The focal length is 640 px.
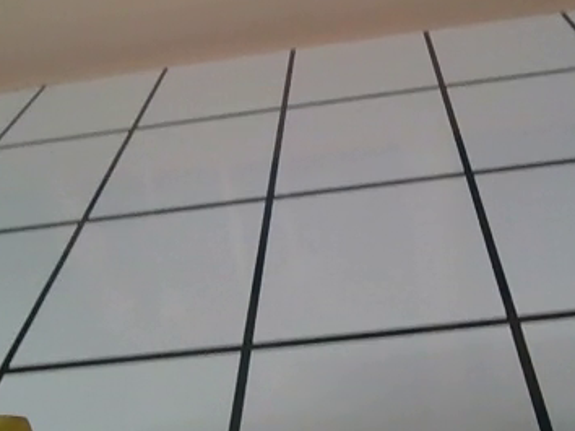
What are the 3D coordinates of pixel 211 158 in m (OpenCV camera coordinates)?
(-0.043, -0.033, 0.371)

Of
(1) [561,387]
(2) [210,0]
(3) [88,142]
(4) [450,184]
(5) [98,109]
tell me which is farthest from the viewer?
(2) [210,0]

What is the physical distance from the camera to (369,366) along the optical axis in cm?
22.5

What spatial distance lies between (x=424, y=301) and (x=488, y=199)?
0.072 metres

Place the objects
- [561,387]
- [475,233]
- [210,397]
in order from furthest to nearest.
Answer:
1. [475,233]
2. [210,397]
3. [561,387]

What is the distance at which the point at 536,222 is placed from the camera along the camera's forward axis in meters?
0.270

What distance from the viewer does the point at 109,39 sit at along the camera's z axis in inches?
20.48

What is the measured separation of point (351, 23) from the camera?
492 mm

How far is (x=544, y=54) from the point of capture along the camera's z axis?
40.2 centimetres

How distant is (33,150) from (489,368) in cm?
32.6

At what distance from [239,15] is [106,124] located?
14.1 centimetres

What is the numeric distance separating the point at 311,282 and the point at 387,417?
7.5 cm

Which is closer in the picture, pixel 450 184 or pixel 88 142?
pixel 450 184

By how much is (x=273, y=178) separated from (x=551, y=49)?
0.209 m

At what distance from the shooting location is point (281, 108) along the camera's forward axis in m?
0.409

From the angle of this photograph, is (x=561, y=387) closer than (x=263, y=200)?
Yes

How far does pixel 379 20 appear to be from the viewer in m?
0.488

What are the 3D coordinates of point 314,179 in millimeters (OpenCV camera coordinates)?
(14, -19, 333)

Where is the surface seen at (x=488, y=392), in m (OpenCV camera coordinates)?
(0.066, 0.058, 0.206)

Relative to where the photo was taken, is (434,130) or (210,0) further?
(210,0)

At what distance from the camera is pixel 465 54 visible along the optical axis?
0.422m

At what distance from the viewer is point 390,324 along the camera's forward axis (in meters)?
0.240

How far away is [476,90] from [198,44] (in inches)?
9.26
